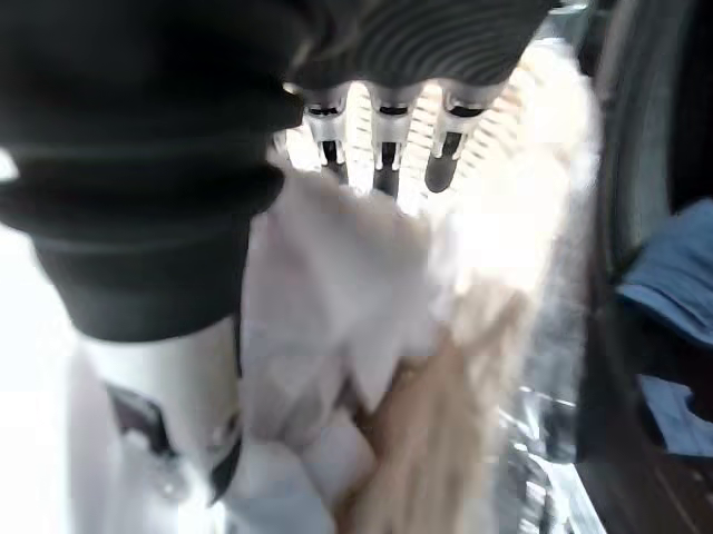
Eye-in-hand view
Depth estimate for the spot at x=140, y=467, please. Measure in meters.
0.086 m.
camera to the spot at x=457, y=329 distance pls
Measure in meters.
0.155 m.
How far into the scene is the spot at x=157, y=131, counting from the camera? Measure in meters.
0.045 m.
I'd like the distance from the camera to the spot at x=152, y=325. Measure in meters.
0.064 m.
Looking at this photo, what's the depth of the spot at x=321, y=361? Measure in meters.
0.121 m.
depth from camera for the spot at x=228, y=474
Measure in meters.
0.094 m.
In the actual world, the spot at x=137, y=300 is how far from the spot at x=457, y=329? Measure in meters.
0.129 m.
